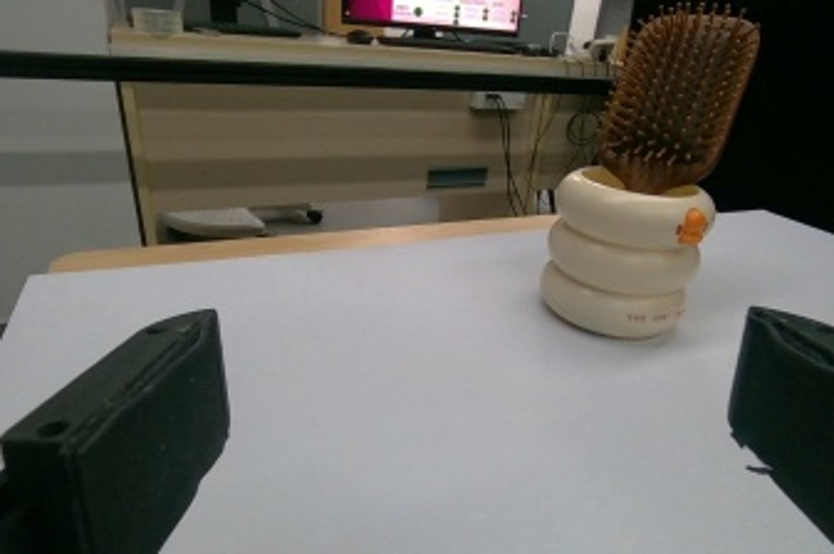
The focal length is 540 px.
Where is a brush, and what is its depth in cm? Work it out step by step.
Position in the image: (679, 90)
Opposite edges: (619, 76), (733, 118)
Apparent size = √((733 − 619)² + (118 − 76)²) = 121 px
Physical size ≈ 8.0 cm
Depth = focal length × physical size / apparent size = 540 × 8.0 / 121 = 35.7 cm
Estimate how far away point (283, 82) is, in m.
1.053
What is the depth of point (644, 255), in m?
0.337
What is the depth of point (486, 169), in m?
1.737
